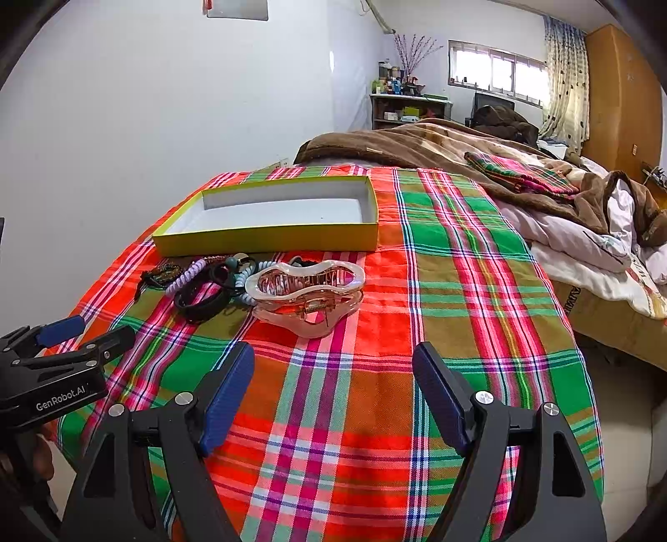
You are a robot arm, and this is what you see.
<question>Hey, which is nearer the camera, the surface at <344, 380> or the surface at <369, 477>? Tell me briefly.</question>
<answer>The surface at <369, 477> is the nearer one.</answer>
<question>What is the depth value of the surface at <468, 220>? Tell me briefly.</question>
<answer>The depth is 312 mm.</answer>
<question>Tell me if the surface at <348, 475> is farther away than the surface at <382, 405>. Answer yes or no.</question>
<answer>no</answer>
